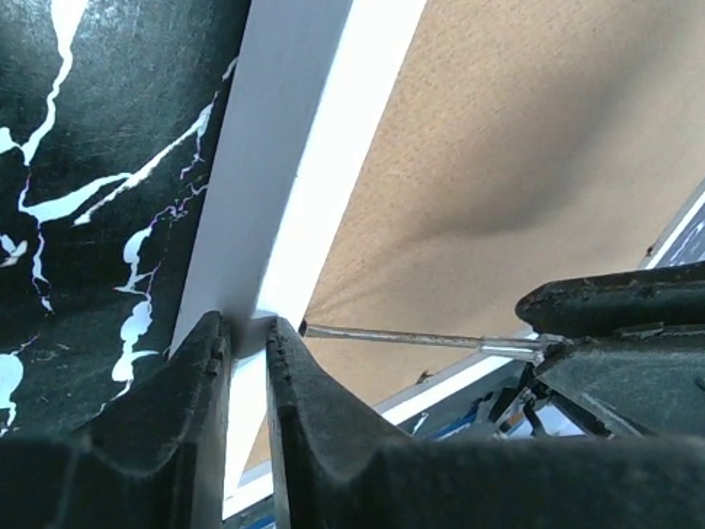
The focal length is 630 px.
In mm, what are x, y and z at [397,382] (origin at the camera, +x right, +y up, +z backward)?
(17, -47, -257)

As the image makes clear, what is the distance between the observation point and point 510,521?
0.033 metres

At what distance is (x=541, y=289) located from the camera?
0.173m

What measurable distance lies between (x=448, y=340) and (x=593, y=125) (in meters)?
0.093

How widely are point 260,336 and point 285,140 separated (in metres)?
0.049

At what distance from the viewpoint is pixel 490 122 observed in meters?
0.168

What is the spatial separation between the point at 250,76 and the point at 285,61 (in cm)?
1.0

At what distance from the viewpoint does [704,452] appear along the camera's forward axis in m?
0.037

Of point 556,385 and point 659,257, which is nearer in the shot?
point 556,385

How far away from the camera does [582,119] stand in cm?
20.6

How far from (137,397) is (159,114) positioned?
0.188 feet

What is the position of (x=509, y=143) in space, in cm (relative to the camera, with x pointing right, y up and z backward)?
(4.3, 3.4, -18.3)

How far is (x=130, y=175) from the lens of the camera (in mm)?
122

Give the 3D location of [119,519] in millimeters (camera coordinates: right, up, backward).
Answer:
(-18, -19, -46)

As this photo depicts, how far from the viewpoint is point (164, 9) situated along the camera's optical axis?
0.104 meters

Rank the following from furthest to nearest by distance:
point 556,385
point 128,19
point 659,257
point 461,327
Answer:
point 659,257 → point 461,327 → point 556,385 → point 128,19

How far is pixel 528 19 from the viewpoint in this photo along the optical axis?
0.149 m

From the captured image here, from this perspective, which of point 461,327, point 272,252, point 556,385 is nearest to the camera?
point 272,252

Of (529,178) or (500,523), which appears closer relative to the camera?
(500,523)

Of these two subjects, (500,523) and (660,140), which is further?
(660,140)

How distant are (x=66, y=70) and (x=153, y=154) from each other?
28 millimetres

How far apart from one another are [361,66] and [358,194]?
4.2 cm

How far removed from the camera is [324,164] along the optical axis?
122 millimetres
